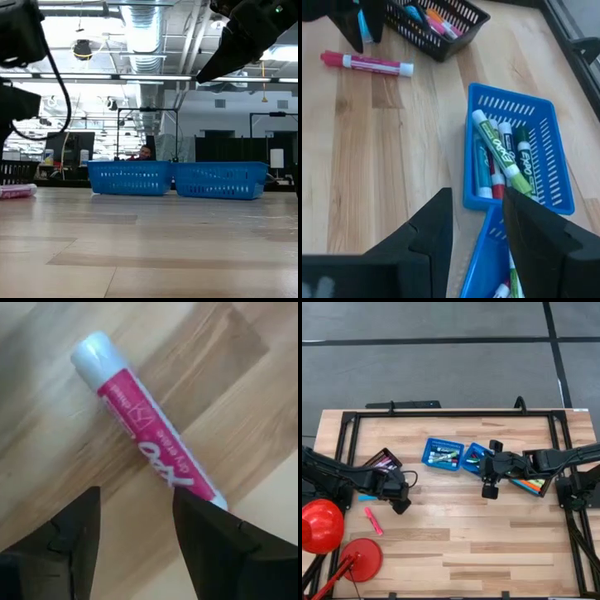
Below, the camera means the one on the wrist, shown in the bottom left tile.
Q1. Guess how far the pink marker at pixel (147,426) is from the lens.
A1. I'd say 11.1 cm.

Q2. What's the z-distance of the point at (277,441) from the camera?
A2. 13.8 cm.

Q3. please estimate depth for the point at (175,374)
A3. I'd say 12.8 cm.

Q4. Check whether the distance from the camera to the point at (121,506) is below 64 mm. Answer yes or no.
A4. no

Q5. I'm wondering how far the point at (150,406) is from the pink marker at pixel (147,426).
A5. Approximately 0.9 cm.

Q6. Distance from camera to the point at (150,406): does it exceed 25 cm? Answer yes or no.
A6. no

